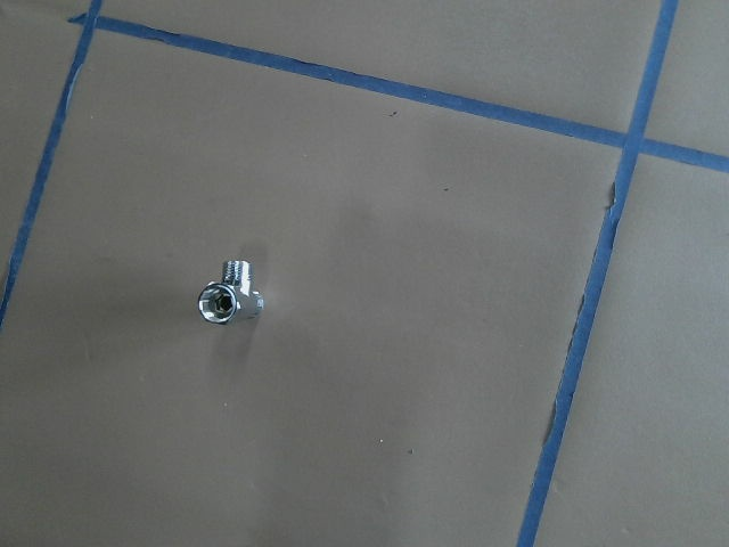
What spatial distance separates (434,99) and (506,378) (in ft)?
0.64

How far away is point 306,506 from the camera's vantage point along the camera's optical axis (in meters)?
0.36

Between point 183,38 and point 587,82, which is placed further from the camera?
point 183,38

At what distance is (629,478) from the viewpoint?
1.100 ft

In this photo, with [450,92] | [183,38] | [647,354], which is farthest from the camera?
[183,38]

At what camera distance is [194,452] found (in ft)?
1.21

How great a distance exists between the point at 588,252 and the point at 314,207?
0.610 feet

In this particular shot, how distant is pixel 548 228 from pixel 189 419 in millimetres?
279

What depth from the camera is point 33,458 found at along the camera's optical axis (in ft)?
1.25

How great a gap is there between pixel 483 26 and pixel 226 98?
189mm

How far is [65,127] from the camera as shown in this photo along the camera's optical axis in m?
0.39

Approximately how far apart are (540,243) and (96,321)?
1.043 feet

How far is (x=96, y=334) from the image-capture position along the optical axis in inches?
15.00

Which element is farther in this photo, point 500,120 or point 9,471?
point 9,471

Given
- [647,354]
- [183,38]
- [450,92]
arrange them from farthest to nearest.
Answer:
[183,38] > [450,92] > [647,354]

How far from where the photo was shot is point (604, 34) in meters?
0.35

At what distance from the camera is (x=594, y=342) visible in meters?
0.34

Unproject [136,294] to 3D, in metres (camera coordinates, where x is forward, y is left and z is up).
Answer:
(0.380, 0.166, -0.016)

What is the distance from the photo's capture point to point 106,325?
0.38 meters

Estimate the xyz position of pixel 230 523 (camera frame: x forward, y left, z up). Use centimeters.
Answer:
(36.1, 9.3, -17.3)

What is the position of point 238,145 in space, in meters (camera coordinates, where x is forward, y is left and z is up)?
(0.378, 0.091, 0.091)

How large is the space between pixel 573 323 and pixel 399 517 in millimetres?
172
